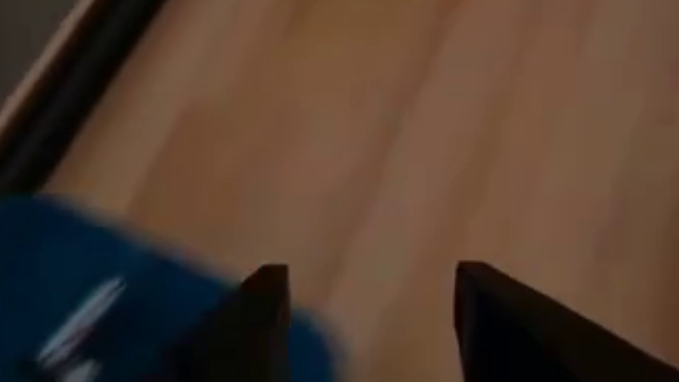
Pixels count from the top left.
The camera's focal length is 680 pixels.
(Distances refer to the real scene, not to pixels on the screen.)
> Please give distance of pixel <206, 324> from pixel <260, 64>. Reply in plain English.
23.6 cm
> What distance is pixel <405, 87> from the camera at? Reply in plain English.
Approximately 29.6 cm.
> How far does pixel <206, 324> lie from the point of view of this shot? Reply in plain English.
Around 8.2 cm.
